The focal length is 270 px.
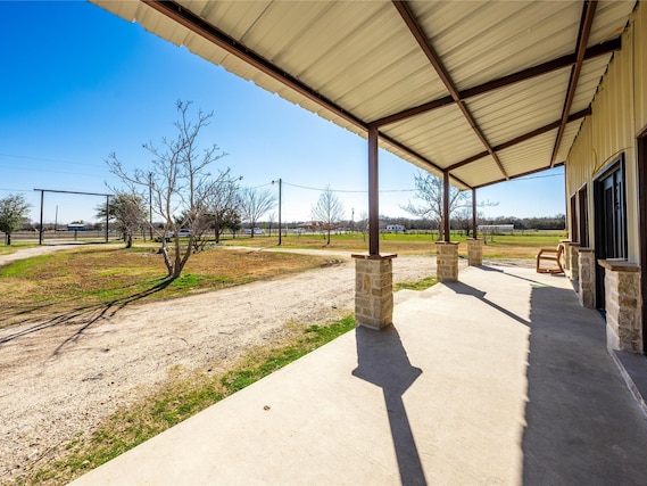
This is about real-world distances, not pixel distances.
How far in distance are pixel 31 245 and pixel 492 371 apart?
30.7 m

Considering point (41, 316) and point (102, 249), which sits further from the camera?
point (102, 249)

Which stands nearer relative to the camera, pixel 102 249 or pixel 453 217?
pixel 102 249

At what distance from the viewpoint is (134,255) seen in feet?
50.8

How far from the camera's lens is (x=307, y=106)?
376 centimetres

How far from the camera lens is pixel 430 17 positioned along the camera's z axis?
8.18ft

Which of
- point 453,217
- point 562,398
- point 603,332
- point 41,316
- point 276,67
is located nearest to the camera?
point 562,398

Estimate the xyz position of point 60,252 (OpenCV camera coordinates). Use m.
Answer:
(-15.80, 0.57, 15.99)

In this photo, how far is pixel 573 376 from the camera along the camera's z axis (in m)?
2.85

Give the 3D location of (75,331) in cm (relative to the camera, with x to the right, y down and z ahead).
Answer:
(-422, 151, 453)

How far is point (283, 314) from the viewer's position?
533 cm

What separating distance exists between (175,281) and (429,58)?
28.9ft

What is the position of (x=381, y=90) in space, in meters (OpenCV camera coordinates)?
(0.74, -1.97, 3.54)

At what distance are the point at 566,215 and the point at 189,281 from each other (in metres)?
13.3

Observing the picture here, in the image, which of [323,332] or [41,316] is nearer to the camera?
[323,332]

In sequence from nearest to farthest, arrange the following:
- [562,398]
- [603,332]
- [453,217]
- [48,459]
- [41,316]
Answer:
[48,459] → [562,398] → [603,332] → [41,316] → [453,217]

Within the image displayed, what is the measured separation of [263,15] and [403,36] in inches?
53.3

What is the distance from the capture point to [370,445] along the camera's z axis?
6.47 feet

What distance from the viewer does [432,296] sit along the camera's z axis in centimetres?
612

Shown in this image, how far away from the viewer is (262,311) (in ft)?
18.2

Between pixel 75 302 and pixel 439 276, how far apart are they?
938cm

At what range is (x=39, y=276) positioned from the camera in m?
9.01

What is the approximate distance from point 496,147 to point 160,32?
6888 millimetres
